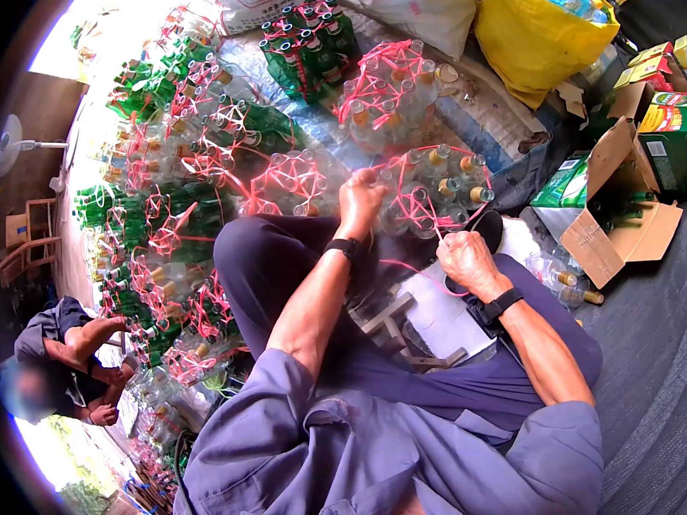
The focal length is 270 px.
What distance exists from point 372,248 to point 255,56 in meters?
0.819

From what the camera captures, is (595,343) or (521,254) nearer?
(595,343)

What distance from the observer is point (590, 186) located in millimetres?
334

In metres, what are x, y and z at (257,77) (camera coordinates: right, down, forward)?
(-0.329, -0.620, 0.738)

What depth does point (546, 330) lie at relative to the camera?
260 millimetres

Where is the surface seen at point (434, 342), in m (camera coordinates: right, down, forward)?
(0.272, 0.265, 0.752)

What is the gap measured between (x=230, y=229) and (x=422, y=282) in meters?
0.545

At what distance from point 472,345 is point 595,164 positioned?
62.7 cm

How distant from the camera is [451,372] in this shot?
405 millimetres

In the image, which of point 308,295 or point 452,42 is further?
point 452,42

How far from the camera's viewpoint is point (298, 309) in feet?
1.159

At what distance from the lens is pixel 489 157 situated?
654mm

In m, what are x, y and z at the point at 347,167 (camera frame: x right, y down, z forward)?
(0.008, -0.262, 0.745)

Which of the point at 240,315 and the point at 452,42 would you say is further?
the point at 452,42

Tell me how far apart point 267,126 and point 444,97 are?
1.688 ft

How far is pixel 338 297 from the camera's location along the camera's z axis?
0.392 m

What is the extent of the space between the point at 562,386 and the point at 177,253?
944mm

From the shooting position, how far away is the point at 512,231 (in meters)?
0.655

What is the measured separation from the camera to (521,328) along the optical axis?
285 millimetres

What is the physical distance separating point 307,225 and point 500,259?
50.4 centimetres

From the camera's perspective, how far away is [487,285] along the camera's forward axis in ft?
1.084
